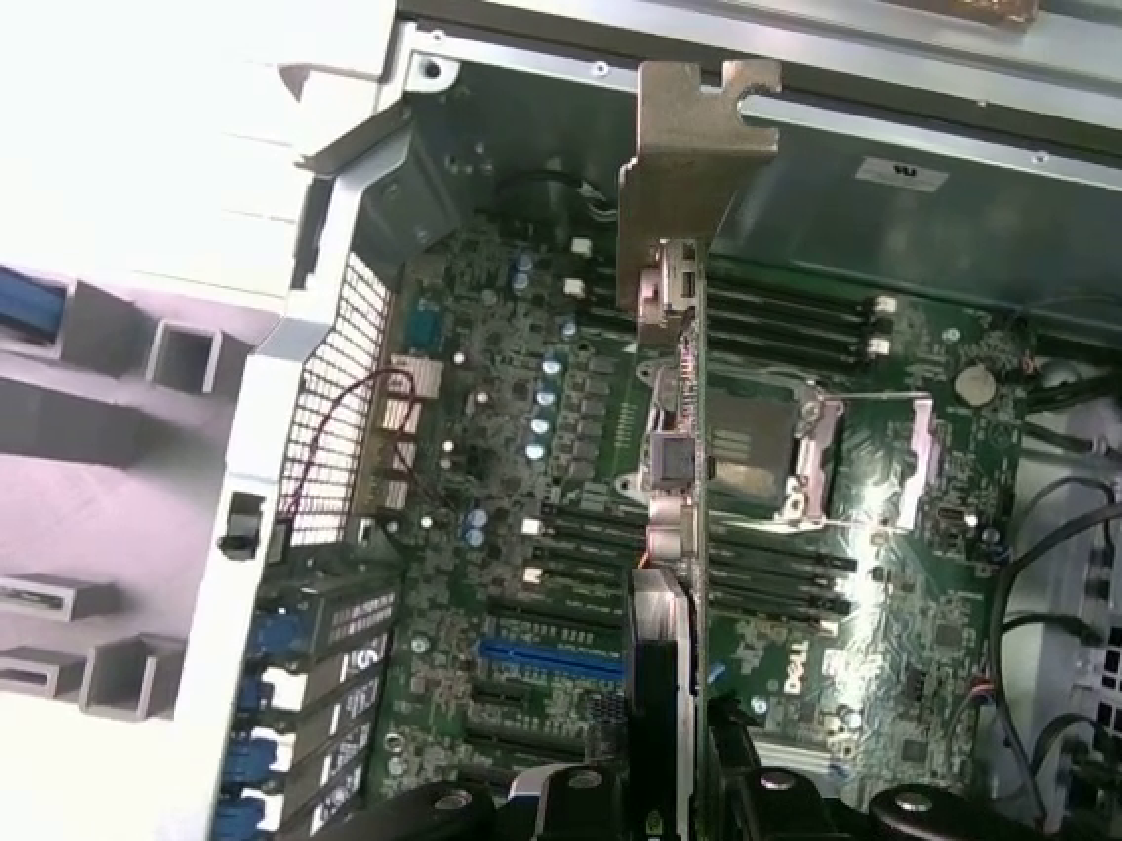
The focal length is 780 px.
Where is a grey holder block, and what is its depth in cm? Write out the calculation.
Position in the image: (133, 672)
Endpoints: (124, 720), (138, 636)
Span in the image = √((138 − 124)² + (720 − 636)²) = 85 px
Actual span ≈ 4.1 cm
Depth = focal length × actual span ÷ span in the image = 780 × 4.1 ÷ 85 = 37.6 cm
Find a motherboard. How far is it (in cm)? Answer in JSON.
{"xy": [866, 405], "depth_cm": 38.1}
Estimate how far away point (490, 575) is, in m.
0.374
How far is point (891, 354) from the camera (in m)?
0.383
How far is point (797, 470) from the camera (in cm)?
37.6
